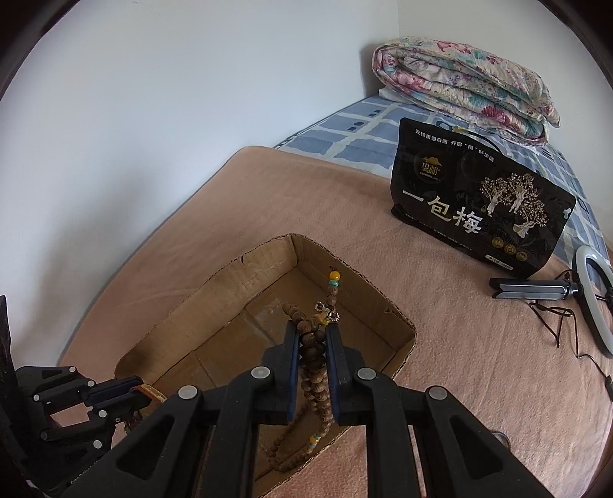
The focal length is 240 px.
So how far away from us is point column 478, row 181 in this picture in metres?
about 0.202 m
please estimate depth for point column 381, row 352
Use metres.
about 0.215 m
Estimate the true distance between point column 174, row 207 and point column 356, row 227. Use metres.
about 0.343 m
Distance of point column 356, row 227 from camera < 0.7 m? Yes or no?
yes
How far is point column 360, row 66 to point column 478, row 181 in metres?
about 0.788 m
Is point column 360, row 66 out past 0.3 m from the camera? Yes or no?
yes
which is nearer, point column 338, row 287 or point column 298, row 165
point column 338, row 287
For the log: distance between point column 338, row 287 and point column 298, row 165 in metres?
about 0.279 m
